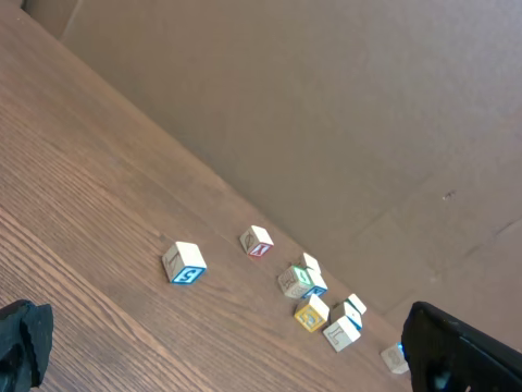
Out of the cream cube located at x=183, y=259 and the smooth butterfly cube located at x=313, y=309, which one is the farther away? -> smooth butterfly cube
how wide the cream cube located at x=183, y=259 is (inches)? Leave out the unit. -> 1.5
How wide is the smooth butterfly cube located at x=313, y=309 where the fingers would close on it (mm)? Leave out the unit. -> 37
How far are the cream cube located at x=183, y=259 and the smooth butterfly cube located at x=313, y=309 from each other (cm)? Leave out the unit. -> 20.1
